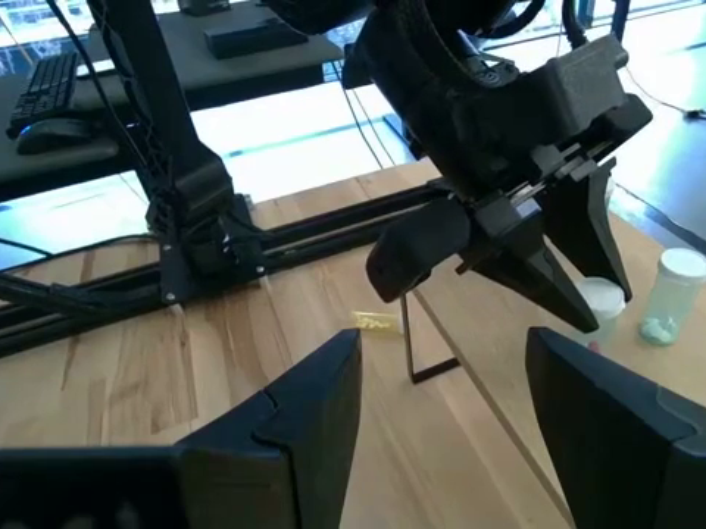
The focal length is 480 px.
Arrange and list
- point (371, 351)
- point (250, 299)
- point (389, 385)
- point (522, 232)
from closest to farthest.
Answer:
point (522, 232)
point (389, 385)
point (371, 351)
point (250, 299)

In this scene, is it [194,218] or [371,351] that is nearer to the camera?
[371,351]

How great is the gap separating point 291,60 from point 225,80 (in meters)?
0.128

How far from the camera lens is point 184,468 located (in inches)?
1.50

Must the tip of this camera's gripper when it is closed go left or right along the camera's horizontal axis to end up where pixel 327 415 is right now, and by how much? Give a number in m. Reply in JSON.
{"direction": "left", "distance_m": 0.027}

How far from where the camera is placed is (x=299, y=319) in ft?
1.839

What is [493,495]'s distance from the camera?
373 mm

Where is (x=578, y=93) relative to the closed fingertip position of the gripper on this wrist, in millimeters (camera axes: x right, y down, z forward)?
(88, -104, 116)

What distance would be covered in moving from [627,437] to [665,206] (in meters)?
2.379

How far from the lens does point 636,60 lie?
3.259 metres

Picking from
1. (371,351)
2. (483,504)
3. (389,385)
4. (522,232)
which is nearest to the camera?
(522,232)

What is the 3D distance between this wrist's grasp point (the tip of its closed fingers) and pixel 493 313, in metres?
0.236

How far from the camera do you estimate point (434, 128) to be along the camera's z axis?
0.856ft

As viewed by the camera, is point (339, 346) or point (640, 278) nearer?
point (339, 346)

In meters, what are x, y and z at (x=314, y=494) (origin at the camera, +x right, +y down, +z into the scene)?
(-0.005, 0.034, 0.070)

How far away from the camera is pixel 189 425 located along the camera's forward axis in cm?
47.0

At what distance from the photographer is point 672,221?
1900mm

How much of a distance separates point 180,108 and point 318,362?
1.485 feet

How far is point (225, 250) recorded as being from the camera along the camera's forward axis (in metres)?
0.604

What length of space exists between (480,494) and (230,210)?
42.8 cm

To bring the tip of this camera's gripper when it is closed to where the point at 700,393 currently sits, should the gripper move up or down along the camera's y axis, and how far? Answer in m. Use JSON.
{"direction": "down", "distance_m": 0.057}

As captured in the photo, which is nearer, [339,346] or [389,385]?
[339,346]

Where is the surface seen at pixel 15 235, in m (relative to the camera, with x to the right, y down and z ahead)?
(-0.508, -0.044, 0.777)

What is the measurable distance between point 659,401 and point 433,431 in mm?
385

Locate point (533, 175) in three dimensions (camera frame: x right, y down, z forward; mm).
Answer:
(96, -48, 245)

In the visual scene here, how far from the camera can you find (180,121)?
1.582 ft

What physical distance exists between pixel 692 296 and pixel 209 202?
1.523ft
